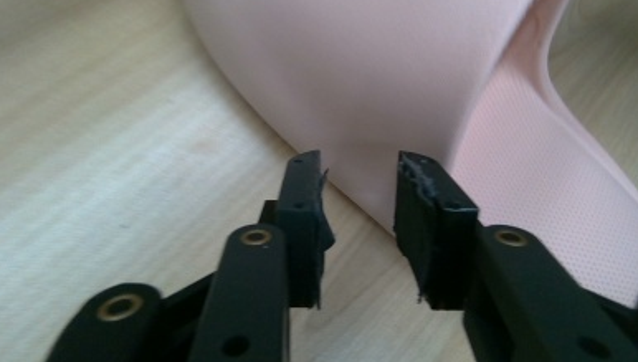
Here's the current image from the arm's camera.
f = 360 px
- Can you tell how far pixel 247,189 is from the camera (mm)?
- About 139 mm.
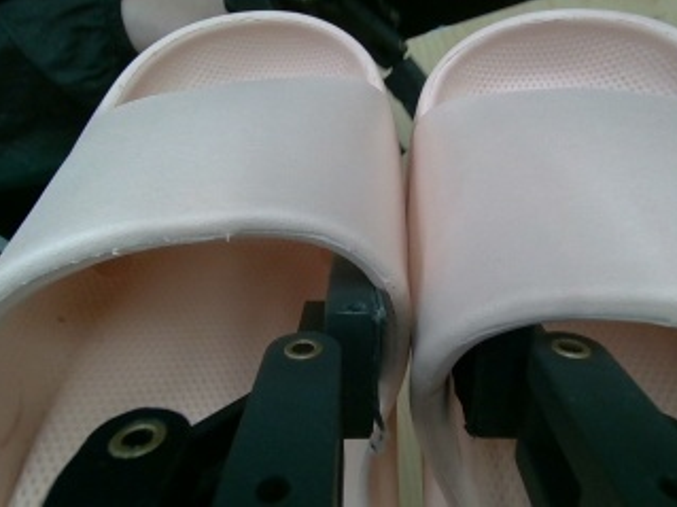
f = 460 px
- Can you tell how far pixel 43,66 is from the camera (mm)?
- About 308 mm.
